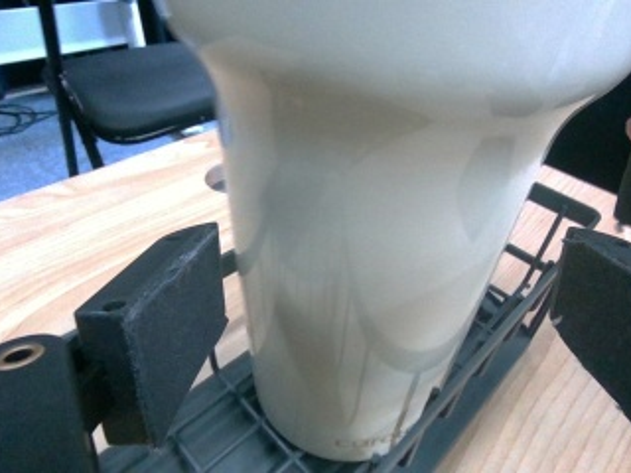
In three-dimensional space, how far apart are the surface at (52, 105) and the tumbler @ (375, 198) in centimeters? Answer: 213.0
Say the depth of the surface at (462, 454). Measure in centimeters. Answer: 20.3
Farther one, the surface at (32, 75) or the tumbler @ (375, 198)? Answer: surface at (32, 75)
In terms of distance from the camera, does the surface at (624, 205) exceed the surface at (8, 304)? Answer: no
